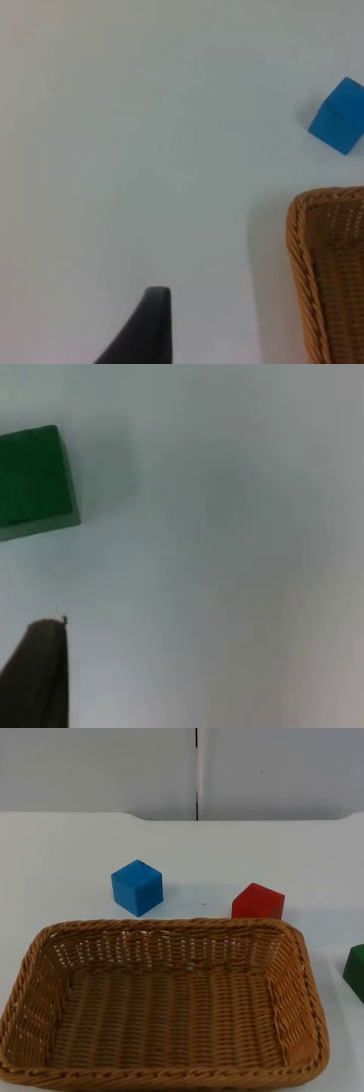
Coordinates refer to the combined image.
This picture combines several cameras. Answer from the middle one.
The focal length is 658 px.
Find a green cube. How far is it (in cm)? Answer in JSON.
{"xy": [23, 481], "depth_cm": 34.3}
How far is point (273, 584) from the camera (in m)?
0.371
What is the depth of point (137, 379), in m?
0.402
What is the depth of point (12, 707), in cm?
8.5
